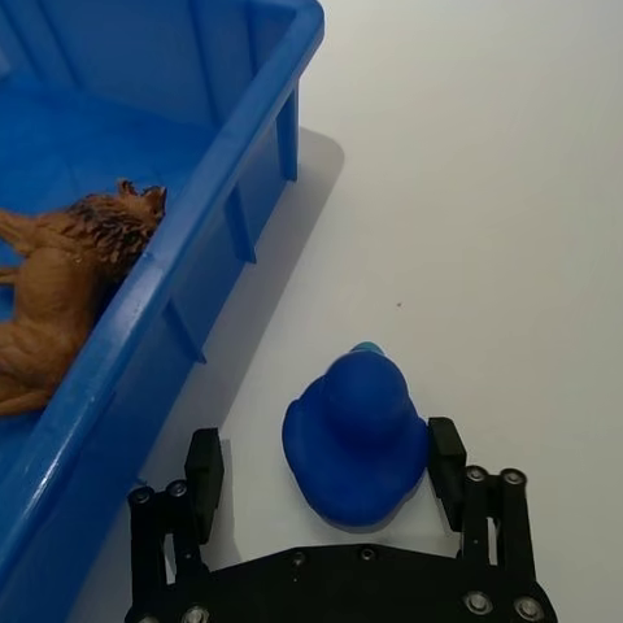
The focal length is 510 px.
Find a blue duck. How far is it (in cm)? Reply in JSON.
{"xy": [358, 409], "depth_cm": 14.9}
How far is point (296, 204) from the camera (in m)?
0.233
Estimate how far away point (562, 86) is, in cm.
27.2
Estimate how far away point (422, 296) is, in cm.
21.2
